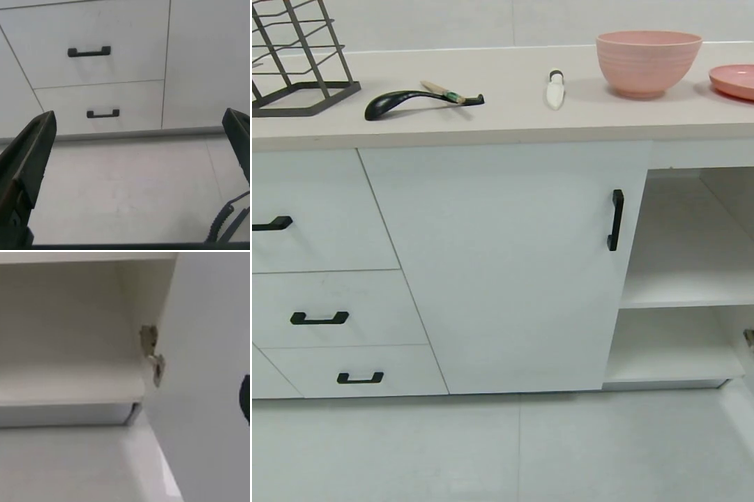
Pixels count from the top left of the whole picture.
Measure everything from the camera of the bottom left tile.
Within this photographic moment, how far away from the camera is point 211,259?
1.718ft

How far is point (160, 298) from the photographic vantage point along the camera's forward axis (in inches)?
27.06

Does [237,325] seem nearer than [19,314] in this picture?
Yes

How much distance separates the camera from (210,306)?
0.539 metres

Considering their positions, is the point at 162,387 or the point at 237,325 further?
the point at 162,387

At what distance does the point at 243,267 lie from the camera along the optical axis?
0.469 m

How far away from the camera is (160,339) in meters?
0.694

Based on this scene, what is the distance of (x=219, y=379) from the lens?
535 mm

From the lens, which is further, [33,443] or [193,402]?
[33,443]

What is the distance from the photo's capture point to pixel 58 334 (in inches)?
32.72

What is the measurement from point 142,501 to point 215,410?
27.2 centimetres

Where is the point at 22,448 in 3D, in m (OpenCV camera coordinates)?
(-0.187, 0.131, 0.785)

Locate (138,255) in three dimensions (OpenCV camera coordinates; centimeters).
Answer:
(1.4, -15.3, 58.2)

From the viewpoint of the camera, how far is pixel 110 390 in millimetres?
770

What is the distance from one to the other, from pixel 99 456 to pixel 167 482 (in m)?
0.124

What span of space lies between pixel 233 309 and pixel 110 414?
1.272 ft

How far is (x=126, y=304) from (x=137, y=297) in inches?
3.18

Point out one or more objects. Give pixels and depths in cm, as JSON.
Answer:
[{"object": "open cupboard", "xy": [33, 316], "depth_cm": 85.3}]
